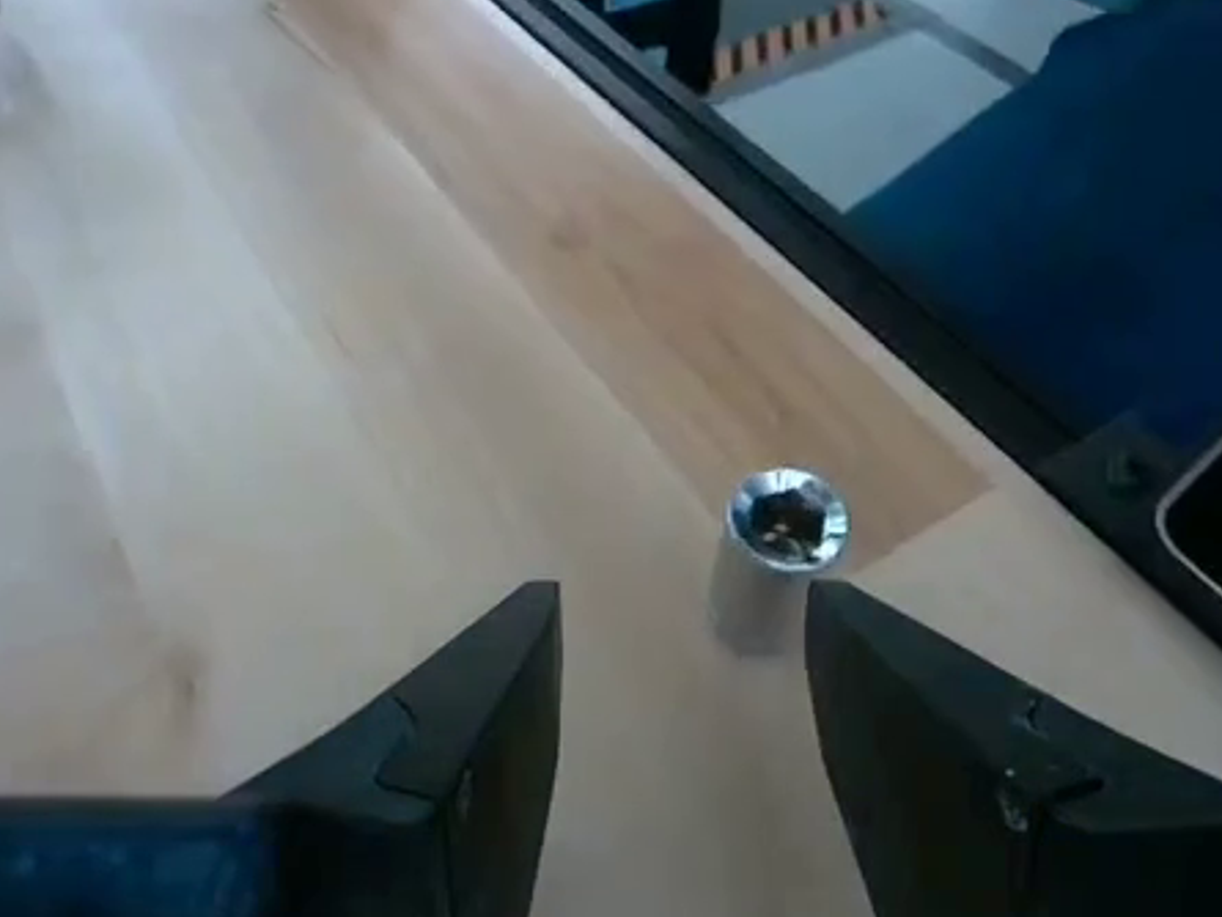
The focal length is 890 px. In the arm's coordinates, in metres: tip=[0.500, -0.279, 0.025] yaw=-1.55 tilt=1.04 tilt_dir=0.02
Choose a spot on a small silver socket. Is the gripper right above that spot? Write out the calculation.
Small silver socket: at (784, 528)
Spot straight below the gripper: (686, 717)
Offset right in the picture ≈ 0.013 m
Offset up in the picture ≈ 0.016 m
Picture right, in the arm's axes = (cos(yaw), sin(yaw)) = (cos(-1.55), sin(-1.55)) = (0.021, -1.000)
Picture up, in the arm's axes = (-sin(yaw), cos(yaw)) = (1.000, 0.021)
Move = offset right × picture right + offset up × picture up = 0.013 × (0.021, -1.000) + 0.016 × (1.000, 0.021) = (0.016, -0.013) m
Goal = tip + move = (0.500, -0.279) + (0.016, -0.013) = (0.516, -0.292) m
Distance to move = √(0.016² + (-0.013)²) = 0.021 m
Lined up (within 0.02 m)? 0.021 ≥ 0.02, so no
